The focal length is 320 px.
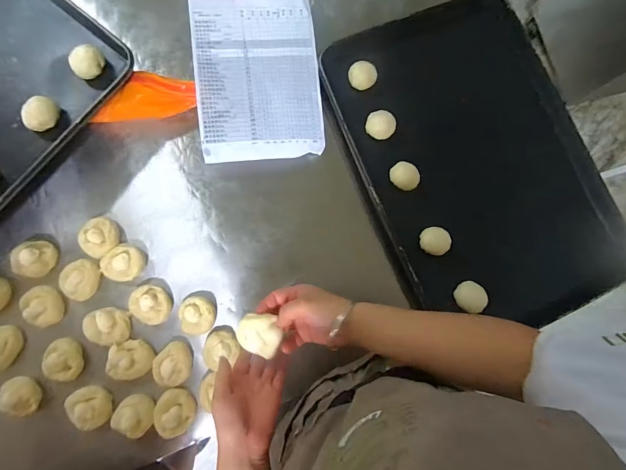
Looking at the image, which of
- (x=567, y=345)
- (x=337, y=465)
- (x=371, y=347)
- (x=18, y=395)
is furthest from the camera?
(x=18, y=395)

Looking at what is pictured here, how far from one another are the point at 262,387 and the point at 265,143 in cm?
37.1

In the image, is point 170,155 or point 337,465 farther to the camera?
point 170,155

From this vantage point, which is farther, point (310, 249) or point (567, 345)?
point (310, 249)

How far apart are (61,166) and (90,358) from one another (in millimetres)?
320

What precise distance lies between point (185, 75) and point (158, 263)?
335 millimetres

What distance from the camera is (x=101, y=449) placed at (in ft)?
1.767

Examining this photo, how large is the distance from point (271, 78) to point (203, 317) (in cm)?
41.4

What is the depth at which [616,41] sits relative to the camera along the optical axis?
111.6 centimetres

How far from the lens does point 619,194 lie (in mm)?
1557

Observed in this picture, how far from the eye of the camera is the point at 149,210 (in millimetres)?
556

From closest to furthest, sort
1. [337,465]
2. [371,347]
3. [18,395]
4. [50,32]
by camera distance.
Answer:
[337,465] → [371,347] → [18,395] → [50,32]

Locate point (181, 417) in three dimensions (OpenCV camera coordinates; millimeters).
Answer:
(-199, 276, 485)

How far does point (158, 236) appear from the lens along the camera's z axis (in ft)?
1.797

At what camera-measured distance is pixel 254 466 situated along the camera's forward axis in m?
0.341

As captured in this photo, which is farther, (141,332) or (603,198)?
(603,198)

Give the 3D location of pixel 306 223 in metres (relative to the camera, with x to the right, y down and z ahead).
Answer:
(-0.012, -0.022, 0.580)

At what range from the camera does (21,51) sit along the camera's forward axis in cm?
53.1

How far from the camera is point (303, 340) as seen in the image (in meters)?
0.412

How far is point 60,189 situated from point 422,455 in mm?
646

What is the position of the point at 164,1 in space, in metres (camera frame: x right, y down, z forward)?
(-0.271, -0.426, 0.585)

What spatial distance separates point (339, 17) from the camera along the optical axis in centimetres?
67.8

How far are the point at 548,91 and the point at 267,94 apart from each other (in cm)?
51.0
